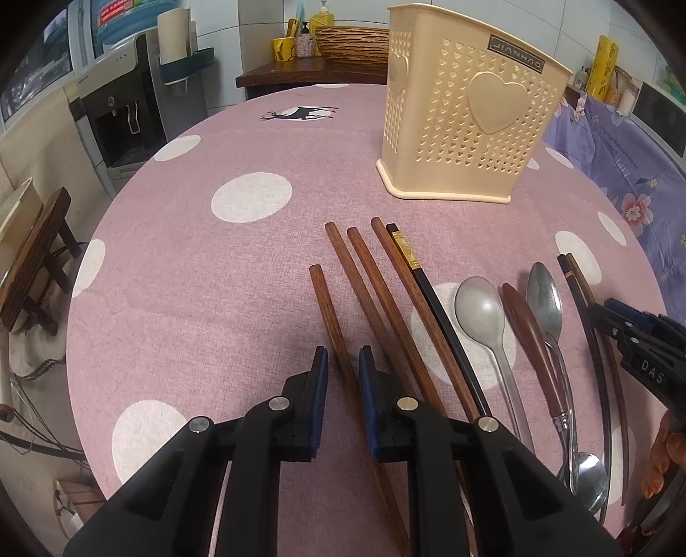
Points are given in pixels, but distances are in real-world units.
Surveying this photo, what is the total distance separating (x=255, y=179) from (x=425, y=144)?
14.8 cm

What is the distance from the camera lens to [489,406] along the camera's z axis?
118mm

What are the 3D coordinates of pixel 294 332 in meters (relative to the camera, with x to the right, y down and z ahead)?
(-0.027, 0.024, 0.139)

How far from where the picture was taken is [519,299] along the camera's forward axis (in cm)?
14.2

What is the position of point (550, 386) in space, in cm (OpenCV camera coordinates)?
(12.6, 6.0, 11.5)

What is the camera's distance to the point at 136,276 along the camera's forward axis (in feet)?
0.505

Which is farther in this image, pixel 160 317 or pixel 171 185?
pixel 171 185

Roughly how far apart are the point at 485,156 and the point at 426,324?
14.8 cm

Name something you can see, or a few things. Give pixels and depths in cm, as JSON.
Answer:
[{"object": "table", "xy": [180, 274], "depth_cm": 15.6}]

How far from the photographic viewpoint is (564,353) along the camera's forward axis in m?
0.133

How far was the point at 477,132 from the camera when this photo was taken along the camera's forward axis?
15.3 centimetres

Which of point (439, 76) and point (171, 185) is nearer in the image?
point (439, 76)

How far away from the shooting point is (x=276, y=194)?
7.97 inches

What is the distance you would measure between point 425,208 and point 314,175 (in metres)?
0.102

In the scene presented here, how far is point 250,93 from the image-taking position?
2.115 ft

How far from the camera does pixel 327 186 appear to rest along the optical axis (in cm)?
21.0

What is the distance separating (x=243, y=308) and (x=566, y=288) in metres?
0.249

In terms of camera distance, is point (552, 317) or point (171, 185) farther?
point (171, 185)
